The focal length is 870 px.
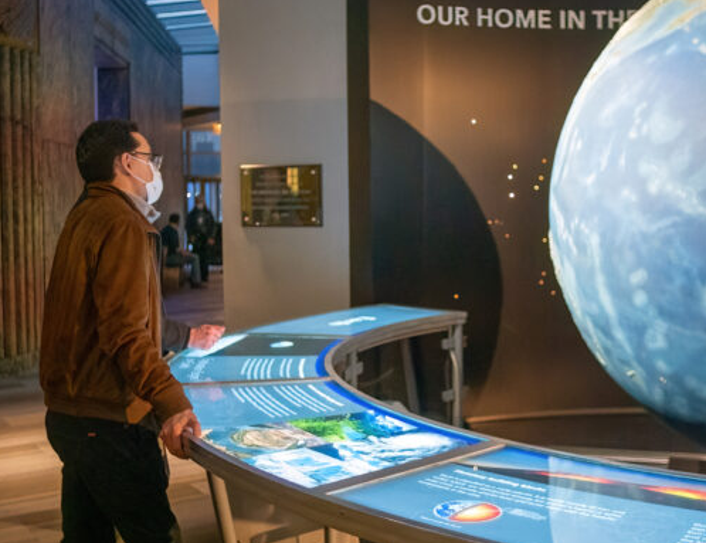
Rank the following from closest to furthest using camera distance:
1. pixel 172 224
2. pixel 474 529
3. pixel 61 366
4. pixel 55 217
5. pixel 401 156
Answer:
pixel 474 529
pixel 61 366
pixel 401 156
pixel 55 217
pixel 172 224

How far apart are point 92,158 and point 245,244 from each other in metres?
3.61

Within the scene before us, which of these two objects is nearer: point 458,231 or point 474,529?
point 474,529

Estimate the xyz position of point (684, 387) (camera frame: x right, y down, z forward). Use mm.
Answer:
(961, 337, 2529)

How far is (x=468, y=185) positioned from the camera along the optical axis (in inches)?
231

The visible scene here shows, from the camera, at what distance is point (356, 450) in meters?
2.22

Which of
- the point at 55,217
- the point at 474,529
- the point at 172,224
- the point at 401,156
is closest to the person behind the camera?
the point at 474,529

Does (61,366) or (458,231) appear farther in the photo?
(458,231)

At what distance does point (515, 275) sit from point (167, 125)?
12.4m

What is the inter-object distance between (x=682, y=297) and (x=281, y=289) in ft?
12.6

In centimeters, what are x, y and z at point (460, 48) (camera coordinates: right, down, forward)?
(72, -150, 580)

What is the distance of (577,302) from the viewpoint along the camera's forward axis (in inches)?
112

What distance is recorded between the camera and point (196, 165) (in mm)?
25998

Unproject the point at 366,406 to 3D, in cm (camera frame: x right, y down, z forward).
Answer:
(4, 42, 271)

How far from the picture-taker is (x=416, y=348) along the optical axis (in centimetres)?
590

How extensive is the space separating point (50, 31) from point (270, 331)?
5537 millimetres

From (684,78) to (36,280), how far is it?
6977 mm

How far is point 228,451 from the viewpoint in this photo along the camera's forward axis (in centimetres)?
220

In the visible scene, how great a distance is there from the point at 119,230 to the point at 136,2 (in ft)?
38.6

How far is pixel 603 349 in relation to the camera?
9.23ft

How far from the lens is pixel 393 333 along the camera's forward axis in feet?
14.5

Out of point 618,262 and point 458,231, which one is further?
point 458,231

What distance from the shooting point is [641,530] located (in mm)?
1694
